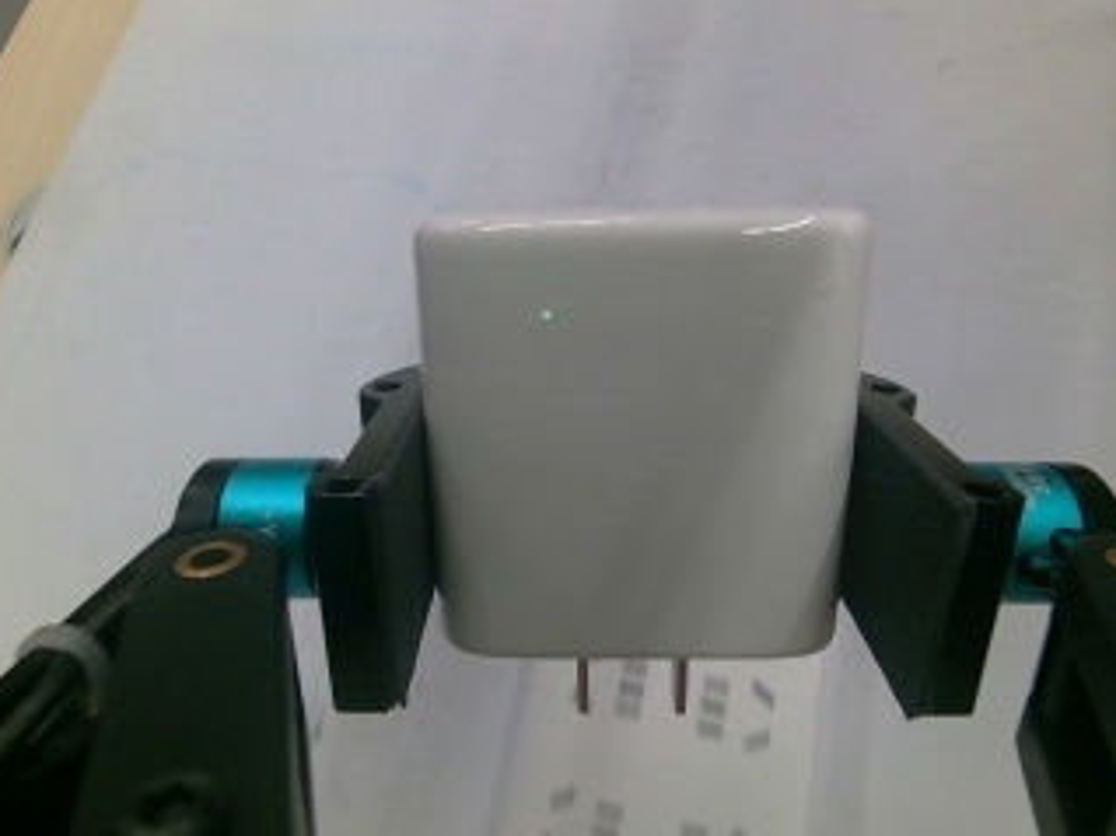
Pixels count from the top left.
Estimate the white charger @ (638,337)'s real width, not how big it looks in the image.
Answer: around 48 mm
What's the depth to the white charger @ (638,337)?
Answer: around 82 mm
